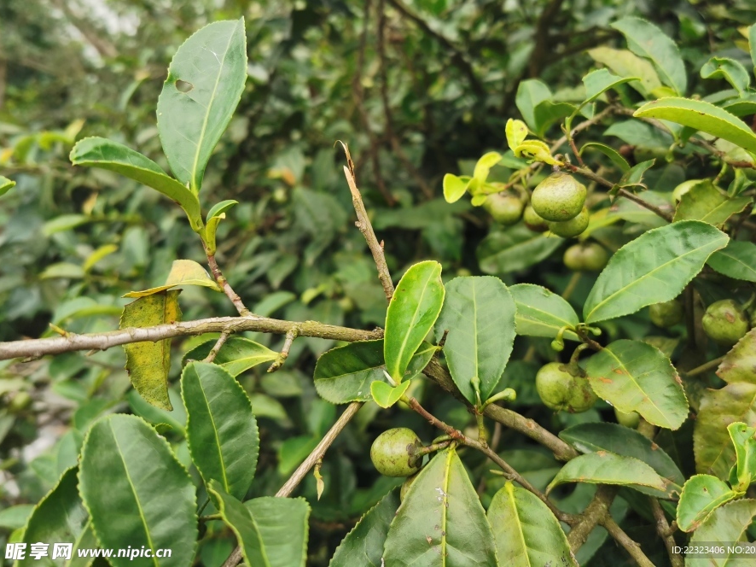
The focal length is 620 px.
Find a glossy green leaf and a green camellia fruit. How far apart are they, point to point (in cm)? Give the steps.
Glossy green leaf: at (201, 96), depth: about 21.0 cm
Green camellia fruit: at (564, 388), depth: about 21.7 cm
Gap across the image: about 15.9 cm
Depth gap = 21.7 - 21.0 = 0.7 cm
Total distance = sqrt(gap across the image^2 + depth gap^2) = sqrt(15.9^2 + 0.7^2) = 15.9 cm
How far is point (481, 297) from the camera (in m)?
0.219
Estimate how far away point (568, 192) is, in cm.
21.7
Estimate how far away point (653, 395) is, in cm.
20.6
